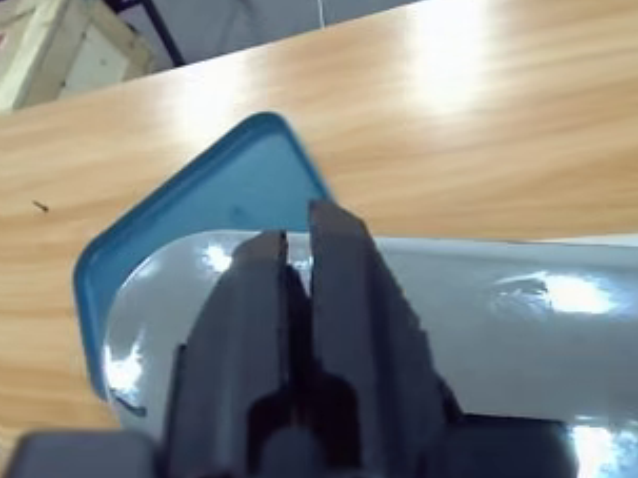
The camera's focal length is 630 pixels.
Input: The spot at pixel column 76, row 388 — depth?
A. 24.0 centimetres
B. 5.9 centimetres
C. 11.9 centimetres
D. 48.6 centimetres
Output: D. 48.6 centimetres
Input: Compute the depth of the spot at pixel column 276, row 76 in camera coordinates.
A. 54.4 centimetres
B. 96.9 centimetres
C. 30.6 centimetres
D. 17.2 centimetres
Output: A. 54.4 centimetres
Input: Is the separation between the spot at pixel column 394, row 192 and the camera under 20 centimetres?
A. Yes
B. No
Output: B. No
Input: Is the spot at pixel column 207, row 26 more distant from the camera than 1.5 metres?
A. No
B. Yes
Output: B. Yes
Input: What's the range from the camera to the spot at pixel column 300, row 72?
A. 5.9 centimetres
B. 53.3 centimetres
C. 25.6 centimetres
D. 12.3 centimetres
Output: B. 53.3 centimetres
